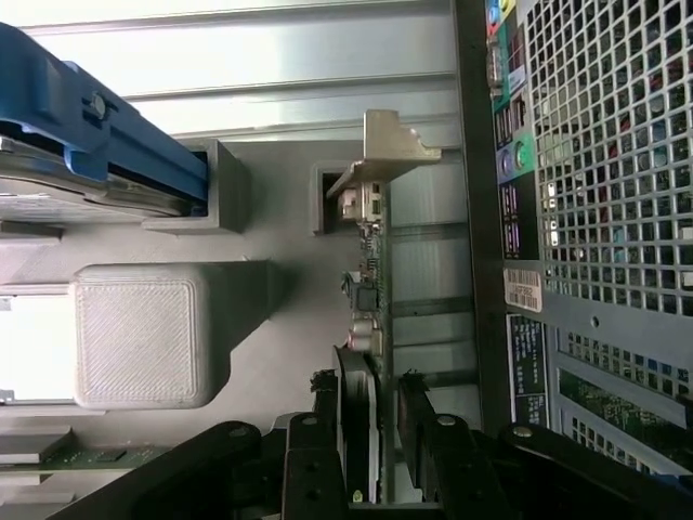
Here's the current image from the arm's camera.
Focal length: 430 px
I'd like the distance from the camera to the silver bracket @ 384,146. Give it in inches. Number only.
4.0

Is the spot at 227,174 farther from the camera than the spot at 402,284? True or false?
False

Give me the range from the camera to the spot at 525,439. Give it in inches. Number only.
3.9

